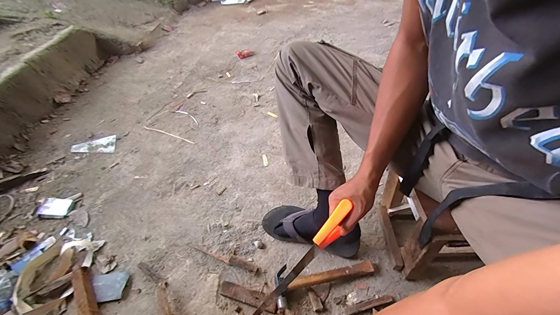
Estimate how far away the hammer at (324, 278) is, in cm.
59.4
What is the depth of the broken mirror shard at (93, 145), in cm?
104.1
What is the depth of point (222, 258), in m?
0.660
